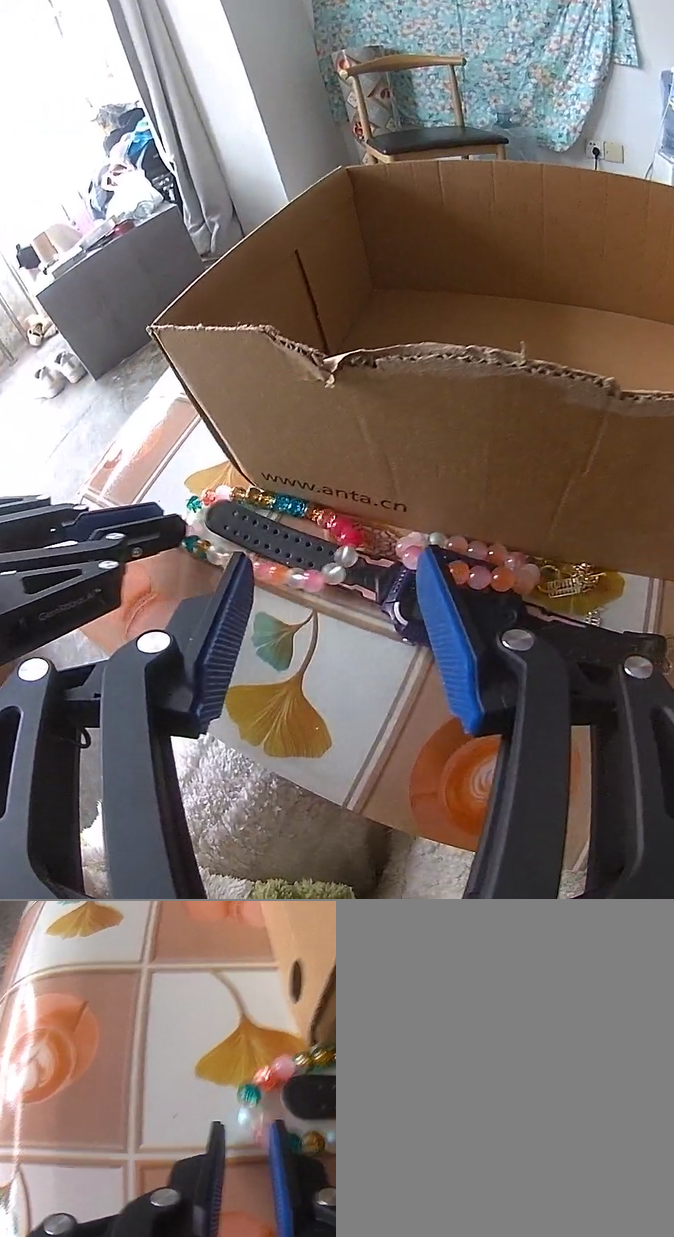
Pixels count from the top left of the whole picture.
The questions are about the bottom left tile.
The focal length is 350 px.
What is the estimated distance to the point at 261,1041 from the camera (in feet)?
0.515

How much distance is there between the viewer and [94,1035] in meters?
0.168

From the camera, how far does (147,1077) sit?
0.509 ft

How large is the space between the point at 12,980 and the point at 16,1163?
116 millimetres

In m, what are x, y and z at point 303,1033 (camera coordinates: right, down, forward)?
(0.061, -0.016, 0.150)

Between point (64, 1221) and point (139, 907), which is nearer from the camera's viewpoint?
point (64, 1221)

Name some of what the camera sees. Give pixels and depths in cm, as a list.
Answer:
- table (88, 1050): 16.5 cm

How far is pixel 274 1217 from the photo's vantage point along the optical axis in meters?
0.122

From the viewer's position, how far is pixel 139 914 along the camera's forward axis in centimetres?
20.6

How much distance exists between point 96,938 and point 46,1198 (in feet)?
0.482

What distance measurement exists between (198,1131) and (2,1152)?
93 mm

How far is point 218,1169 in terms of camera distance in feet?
0.320

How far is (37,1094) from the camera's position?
15.7 centimetres

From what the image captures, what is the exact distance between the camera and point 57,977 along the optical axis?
18.8cm

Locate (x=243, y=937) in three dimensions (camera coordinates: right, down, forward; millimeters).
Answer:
(42, -77, 189)

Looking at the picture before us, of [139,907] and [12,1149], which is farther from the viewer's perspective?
[139,907]

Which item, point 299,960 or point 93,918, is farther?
point 93,918
